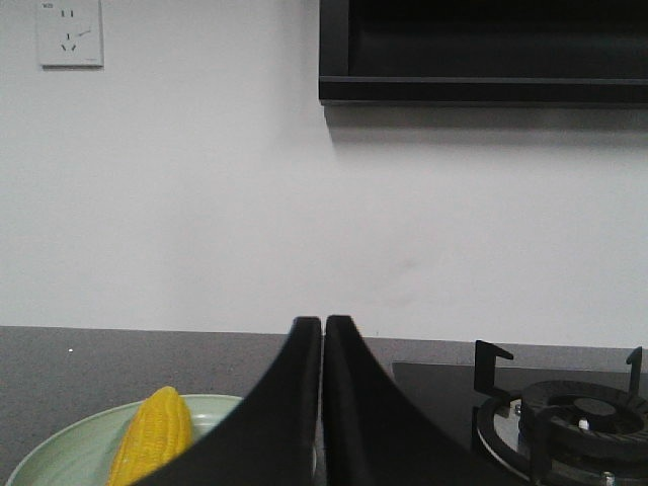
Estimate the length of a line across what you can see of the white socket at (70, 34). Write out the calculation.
Actual size ~ 8.9 cm
Edges: (36, 34), (102, 34)
Size in pixels = 102 - 36 = 66 px
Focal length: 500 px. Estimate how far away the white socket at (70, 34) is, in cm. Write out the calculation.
Distance from the camera = focal length * actual size / size in pixels = 500 * 8.9 / 66 = 67.4 cm
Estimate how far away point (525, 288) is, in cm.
72.4
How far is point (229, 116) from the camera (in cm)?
70.4
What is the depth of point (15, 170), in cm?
72.0
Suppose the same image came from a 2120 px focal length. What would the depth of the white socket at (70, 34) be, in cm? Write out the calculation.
Distance from the camera = focal length * actual size / size in pixels = 2120 * 8.9 / 66 = 285.9 cm
